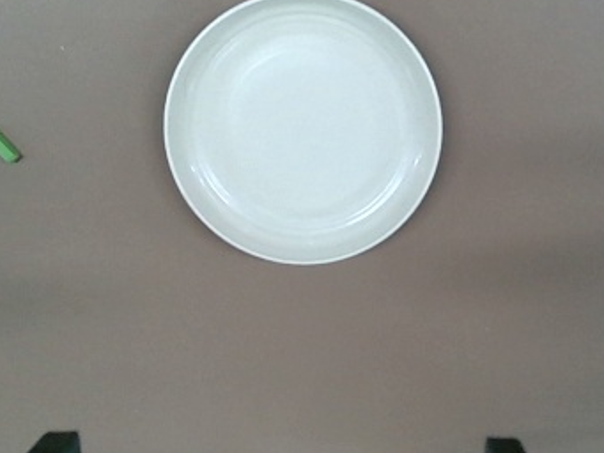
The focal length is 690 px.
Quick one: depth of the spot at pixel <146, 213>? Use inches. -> 21.2
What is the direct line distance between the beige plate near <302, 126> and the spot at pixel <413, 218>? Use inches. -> 4.4
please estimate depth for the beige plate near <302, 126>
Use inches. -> 20.1
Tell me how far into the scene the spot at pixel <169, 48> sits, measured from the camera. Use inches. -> 19.7
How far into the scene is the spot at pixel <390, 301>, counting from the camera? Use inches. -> 21.6
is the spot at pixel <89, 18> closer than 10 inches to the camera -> no
